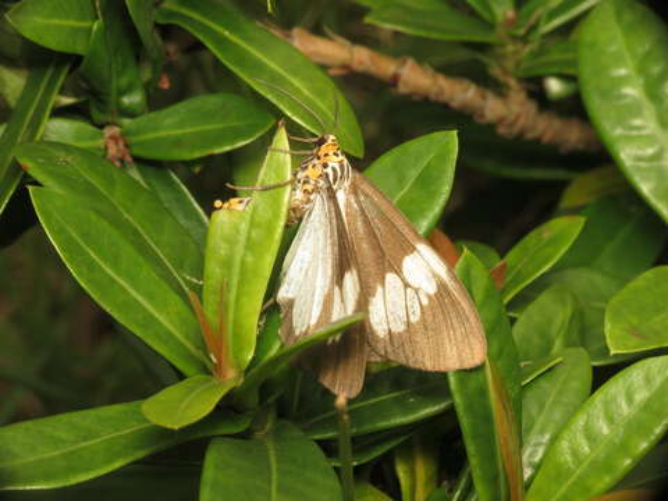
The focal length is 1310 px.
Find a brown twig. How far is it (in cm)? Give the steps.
Pixel: (451, 91)
Edges: (273, 29), (599, 144)
Size in pixels = sqrt((599 - 273)**2 + (144 - 29)**2) = 346 px
True size ~ 4.9 cm
Depth = focal length * true size / size in pixels = 1310 * 4.9 / 346 = 18.6 cm
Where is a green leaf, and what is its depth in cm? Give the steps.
Pixel: (252, 252)
Edges: (238, 366), (280, 127)
Size in pixels = sqrt((280 - 238)**2 + (366 - 127)**2) = 243 px
True size ~ 2.5 cm
Depth = focal length * true size / size in pixels = 1310 * 2.5 / 243 = 13.5 cm
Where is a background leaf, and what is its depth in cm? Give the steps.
Pixel: (196, 127)
Edges: (127, 139), (270, 116)
Size in pixels = sqrt((270 - 127)**2 + (139 - 116)**2) = 145 px
True size ~ 1.7 cm
Depth = focal length * true size / size in pixels = 1310 * 1.7 / 145 = 15.4 cm
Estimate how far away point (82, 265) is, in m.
0.129
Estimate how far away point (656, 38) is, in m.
0.163
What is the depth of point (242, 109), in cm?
15.1
